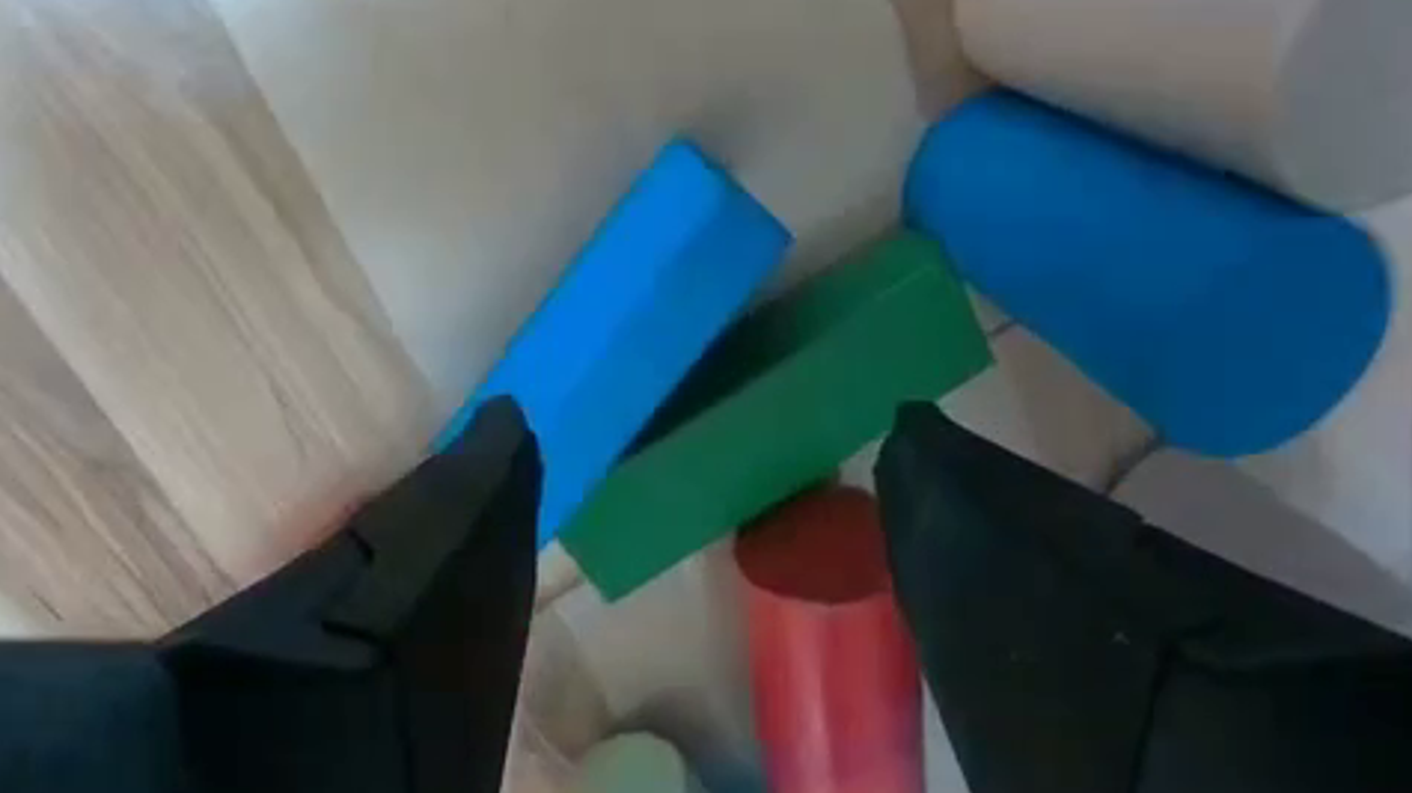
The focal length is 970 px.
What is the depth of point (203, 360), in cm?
13.9
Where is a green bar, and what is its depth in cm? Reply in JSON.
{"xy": [866, 340], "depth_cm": 14.4}
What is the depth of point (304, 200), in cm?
13.3
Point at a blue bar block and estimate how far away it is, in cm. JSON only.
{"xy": [688, 245], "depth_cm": 12.4}
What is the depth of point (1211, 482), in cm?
19.8
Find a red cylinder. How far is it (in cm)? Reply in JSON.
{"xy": [833, 660], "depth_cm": 14.8}
